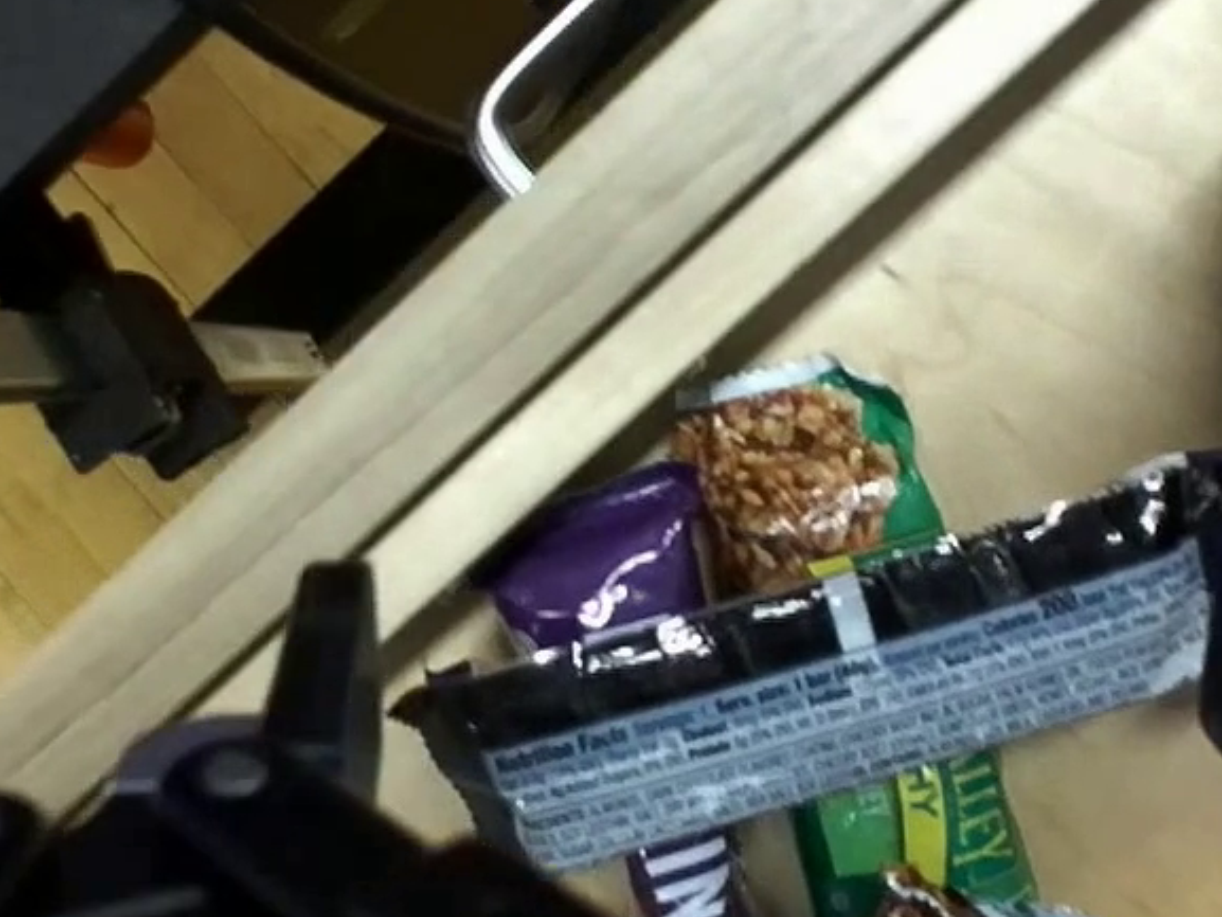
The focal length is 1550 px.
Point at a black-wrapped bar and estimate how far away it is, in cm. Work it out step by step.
Position in the image: (860, 702)
Endpoints: (831, 580), (891, 778)
Apparent span = √((891 - 831)² + (778 - 580)²) = 207 px
Real span ≈ 3.7 cm
Distance from the camera = focal length · real span / apparent span = 1550 · 3.7 / 207 = 27.7 cm
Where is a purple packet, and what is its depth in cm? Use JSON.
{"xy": [613, 549], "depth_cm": 28.7}
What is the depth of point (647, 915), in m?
0.290
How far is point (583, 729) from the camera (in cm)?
27.0
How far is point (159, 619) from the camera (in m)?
0.219
